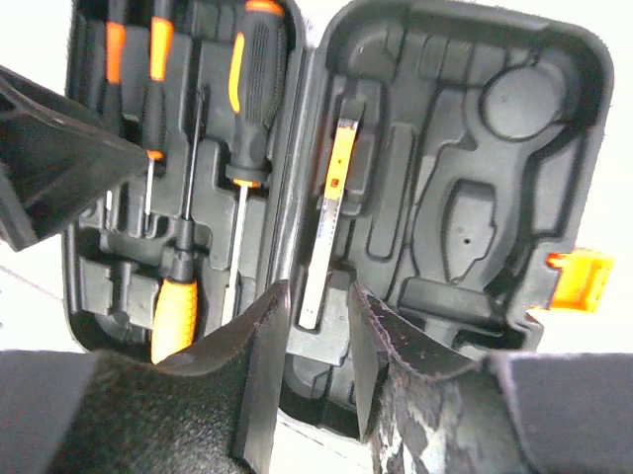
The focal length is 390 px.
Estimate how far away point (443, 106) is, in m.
0.21
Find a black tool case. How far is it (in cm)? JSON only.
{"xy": [487, 99], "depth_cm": 19.8}
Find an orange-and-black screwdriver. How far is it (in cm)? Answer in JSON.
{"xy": [260, 49], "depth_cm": 19.8}
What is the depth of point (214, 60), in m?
0.21
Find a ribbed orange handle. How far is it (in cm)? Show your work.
Location: (176, 308)
Opposite edges: (154, 320), (194, 325)
Size in pixels = √((194 - 154)² + (325 - 320)²) = 40 px
Real size ≈ 2.7 cm
Distance = focal length · real size / size in pixels = 390 · 2.7 / 40 = 26.3 cm
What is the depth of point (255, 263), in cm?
23.7
